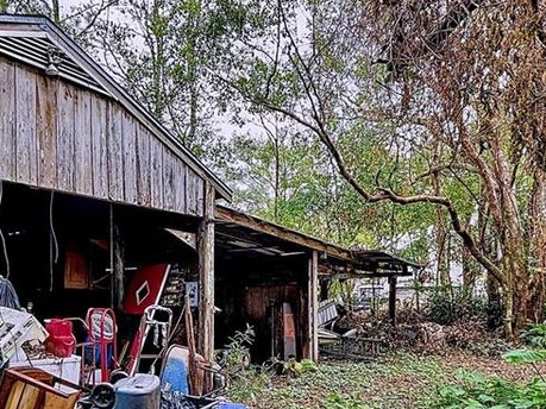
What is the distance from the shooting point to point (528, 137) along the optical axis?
5.77 metres

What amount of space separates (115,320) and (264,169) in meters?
13.8

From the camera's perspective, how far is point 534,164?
22.6 feet

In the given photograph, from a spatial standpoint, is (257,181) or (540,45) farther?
(257,181)

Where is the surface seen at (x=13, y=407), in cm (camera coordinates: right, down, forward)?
(-198, 154, 347)

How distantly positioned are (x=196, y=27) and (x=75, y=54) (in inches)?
340

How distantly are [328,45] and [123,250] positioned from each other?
20.9 ft

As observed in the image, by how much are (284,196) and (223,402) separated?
50.8 ft

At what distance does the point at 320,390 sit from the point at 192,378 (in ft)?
6.68

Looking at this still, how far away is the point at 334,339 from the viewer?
484 inches

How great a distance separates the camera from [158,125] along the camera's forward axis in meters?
5.94

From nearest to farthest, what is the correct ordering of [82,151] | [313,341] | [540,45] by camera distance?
[540,45], [82,151], [313,341]

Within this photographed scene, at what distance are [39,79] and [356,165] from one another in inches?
448

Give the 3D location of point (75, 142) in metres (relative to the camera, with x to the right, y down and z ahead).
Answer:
(-2.02, -0.60, 5.13)

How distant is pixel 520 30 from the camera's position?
428 centimetres

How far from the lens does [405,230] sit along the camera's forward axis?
18.1 meters

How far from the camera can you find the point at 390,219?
58.3ft

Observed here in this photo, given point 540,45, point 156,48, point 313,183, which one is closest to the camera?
point 540,45

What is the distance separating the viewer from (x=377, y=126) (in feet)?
46.3

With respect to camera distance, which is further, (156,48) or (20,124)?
(156,48)

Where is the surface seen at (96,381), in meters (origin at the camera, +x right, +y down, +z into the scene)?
(-1.98, 1.99, 5.22)

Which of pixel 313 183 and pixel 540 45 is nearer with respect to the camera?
pixel 540 45

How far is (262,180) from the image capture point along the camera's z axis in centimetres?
2052
